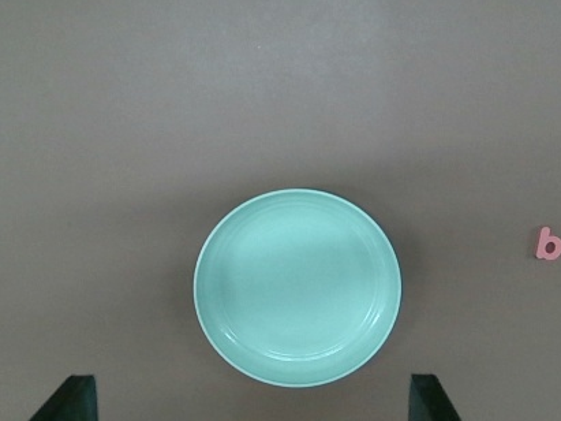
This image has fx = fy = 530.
**What's the depth of the green plate at (298,289) in this frame, in cm?**
Roughly 52.9 centimeters.

**What's the camera's distance to pixel (500,207), in cm?**
Roughly 51.6 centimeters.

**Roughly how far is the green plate at (298,289) from pixel (258,81) in the actual scene, in cm?**
Roughly 20.6 centimeters.

**What's the depth of pixel (178,2) in this frame, in cm?**
Roughly 48.2 centimeters.

